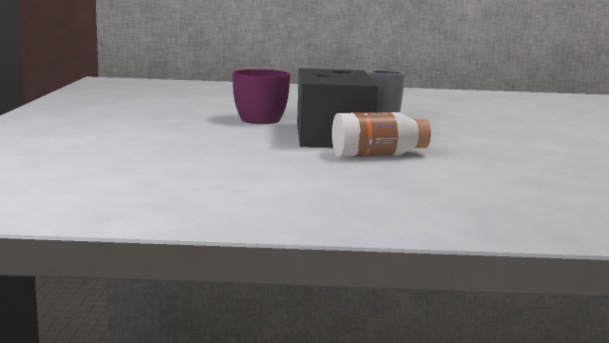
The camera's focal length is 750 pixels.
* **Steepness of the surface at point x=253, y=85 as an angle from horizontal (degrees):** 89
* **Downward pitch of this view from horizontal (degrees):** 15
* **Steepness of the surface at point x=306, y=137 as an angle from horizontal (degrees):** 90
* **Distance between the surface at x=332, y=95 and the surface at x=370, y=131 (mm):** 68
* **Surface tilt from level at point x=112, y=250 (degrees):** 90
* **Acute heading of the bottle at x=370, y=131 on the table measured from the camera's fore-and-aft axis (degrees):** 76
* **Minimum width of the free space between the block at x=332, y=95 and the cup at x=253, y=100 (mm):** 12
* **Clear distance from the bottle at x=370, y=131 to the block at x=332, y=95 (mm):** 6
